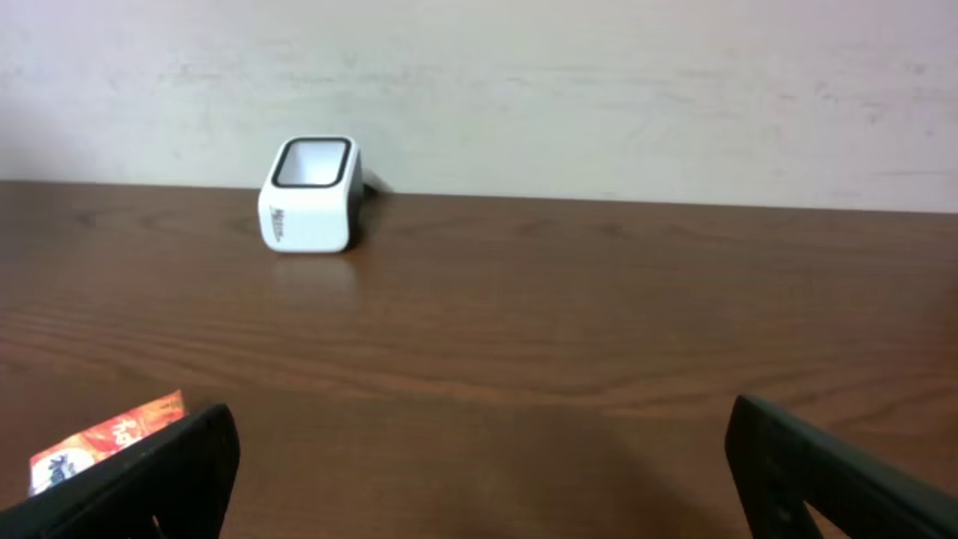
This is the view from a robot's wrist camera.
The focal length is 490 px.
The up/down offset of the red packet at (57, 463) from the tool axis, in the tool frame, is 126 mm down.
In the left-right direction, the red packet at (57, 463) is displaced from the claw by 218 mm to the left.
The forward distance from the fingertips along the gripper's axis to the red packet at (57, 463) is 112 mm.
